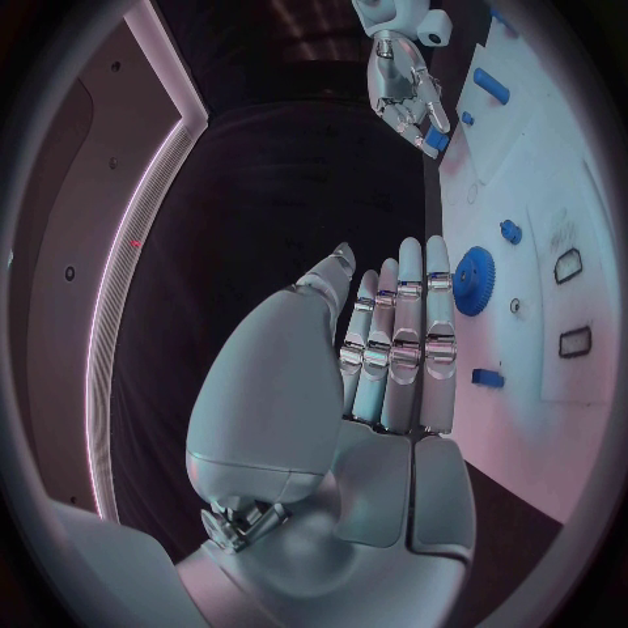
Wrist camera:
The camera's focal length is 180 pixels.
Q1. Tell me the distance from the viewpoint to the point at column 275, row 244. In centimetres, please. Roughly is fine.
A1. 61 cm

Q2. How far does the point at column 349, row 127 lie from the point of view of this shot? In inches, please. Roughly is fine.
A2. 25 in

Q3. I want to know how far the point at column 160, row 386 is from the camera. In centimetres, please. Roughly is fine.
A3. 64 cm

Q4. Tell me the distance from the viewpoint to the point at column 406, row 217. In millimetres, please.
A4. 542 mm

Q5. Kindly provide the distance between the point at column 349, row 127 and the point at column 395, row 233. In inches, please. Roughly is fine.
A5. 19 in

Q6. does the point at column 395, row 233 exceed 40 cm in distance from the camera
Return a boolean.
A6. True

